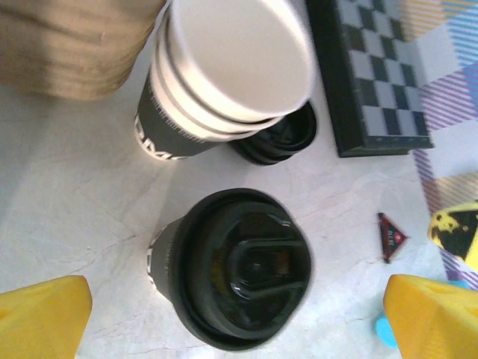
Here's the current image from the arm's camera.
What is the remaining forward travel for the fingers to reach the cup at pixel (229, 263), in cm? 4.7
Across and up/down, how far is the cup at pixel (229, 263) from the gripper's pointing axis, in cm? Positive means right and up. -0.3, -3.1
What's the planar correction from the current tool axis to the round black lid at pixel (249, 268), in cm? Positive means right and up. 0.7, -3.9
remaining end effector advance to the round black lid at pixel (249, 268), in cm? 5.2
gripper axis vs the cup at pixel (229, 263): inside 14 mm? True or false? False.
